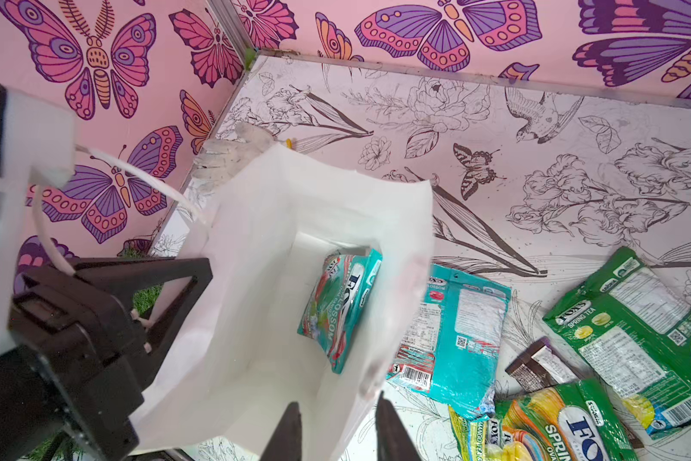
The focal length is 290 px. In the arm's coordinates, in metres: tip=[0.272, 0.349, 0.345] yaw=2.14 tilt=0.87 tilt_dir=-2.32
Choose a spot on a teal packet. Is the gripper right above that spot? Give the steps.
Teal packet: pixel (449, 351)
Where the gripper would land: (402, 382)
Offset right in the image ≈ 0.060 m
Offset up in the image ≈ 0.034 m
Image right, in the arm's axes = (cos(yaw), sin(yaw)) = (cos(2.14), sin(2.14)) = (-0.539, 0.842)
Image up, in the arm's axes = (-sin(yaw), cos(yaw)) = (-0.842, -0.539)
Move = offset right * image right + offset up * image up = 0.060 * (-0.539, 0.842) + 0.034 * (-0.842, -0.539) = (-0.061, 0.032) m
New position = tip + move = (0.272, 0.349) + (-0.061, 0.032) = (0.211, 0.381) m
Length of the move = sqrt((-0.061)^2 + 0.032^2) = 0.069 m
Lined up (within 0.02 m)? 0.069 >= 0.02, so no
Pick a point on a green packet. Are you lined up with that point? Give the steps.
Green packet: pixel (673, 365)
Where the gripper would land: (402, 382)
Offset right in the image ≈ 0.279 m
Offset up in the image ≈ 0.015 m
Image right, in the arm's axes = (cos(yaw), sin(yaw)) = (cos(2.14), sin(2.14)) = (-0.539, 0.842)
Image up, in the arm's axes = (-sin(yaw), cos(yaw)) = (-0.842, -0.539)
Move = offset right * image right + offset up * image up = 0.279 * (-0.539, 0.842) + 0.015 * (-0.842, -0.539) = (-0.163, 0.227) m
New position = tip + move = (0.272, 0.349) + (-0.163, 0.227) = (0.109, 0.576) m
Length of the move = sqrt((-0.163)^2 + 0.227^2) = 0.279 m
Lined up (within 0.02 m)? 0.279 >= 0.02, so no
